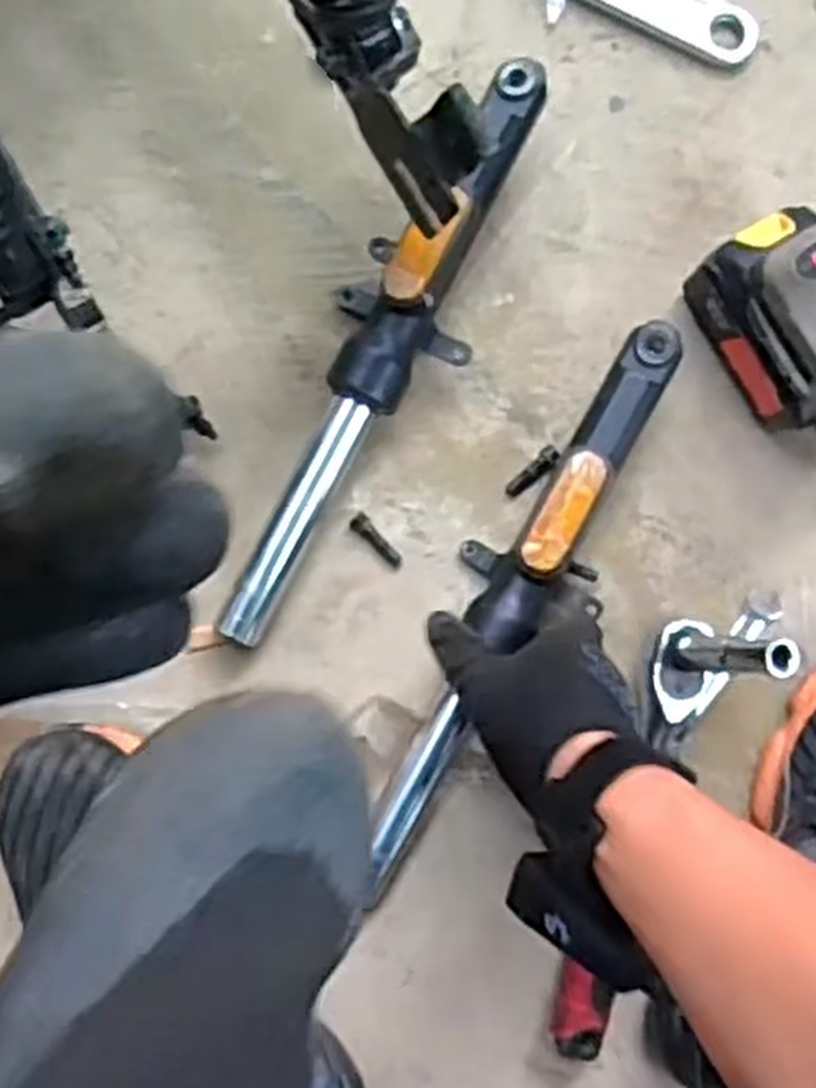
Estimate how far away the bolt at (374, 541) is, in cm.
62.1
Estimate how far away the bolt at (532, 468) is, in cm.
63.5
